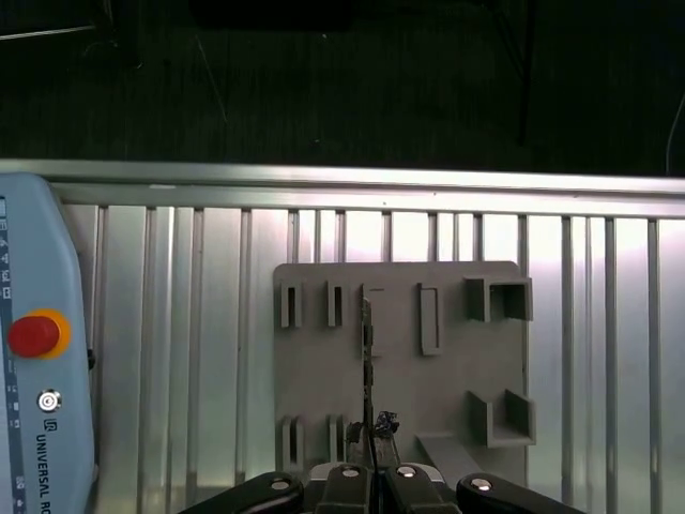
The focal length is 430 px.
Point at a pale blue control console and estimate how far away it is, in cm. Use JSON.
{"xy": [46, 422], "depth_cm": 30.9}
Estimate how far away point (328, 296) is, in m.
0.330
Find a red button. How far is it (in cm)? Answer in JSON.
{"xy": [34, 334], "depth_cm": 29.2}
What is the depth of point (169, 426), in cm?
34.6
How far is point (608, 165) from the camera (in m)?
1.189
